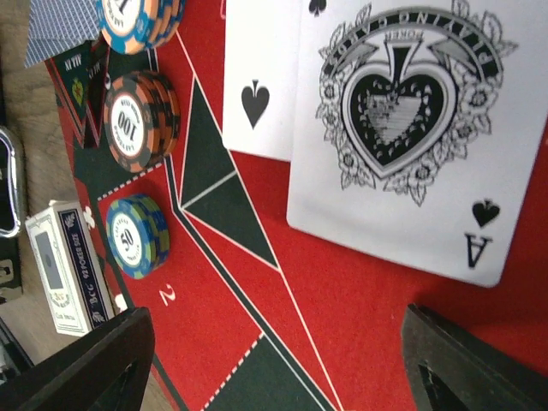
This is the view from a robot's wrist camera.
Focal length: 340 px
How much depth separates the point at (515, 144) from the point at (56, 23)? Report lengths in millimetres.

99

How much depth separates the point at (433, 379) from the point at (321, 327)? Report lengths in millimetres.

36

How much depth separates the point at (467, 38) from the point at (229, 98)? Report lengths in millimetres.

49

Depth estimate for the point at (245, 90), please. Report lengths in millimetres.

116

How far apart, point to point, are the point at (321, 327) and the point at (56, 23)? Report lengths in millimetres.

195

